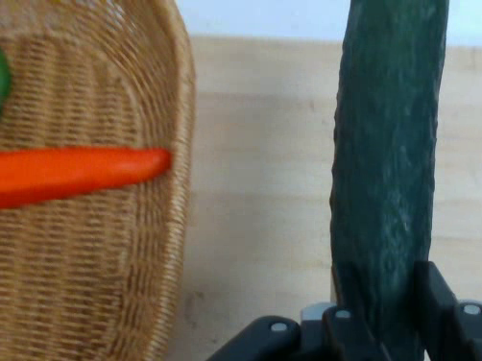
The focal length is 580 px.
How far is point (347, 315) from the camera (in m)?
0.143
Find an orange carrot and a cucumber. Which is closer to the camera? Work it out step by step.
Orange carrot: pixel (71, 175), depth ≈ 35.8 cm
Cucumber: pixel (386, 173), depth ≈ 17.8 cm
Depths: 17.8 < 35.8
Closer to the camera: cucumber
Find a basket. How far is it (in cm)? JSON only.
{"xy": [89, 317], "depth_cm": 35.9}
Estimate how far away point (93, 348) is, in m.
0.355
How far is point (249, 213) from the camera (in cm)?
38.4
